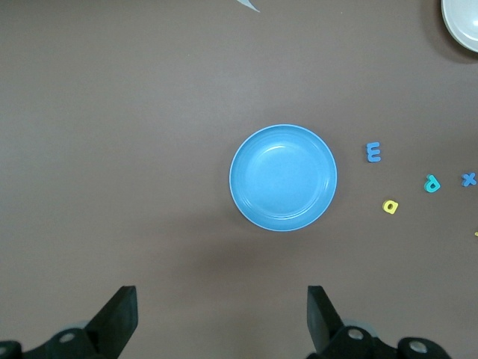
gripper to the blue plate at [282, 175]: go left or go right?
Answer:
right
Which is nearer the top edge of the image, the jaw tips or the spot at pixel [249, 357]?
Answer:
the jaw tips
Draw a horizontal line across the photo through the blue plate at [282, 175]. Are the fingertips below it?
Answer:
yes
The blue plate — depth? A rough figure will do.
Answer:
546 mm
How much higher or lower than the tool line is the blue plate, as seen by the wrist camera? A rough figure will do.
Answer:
up 42 mm
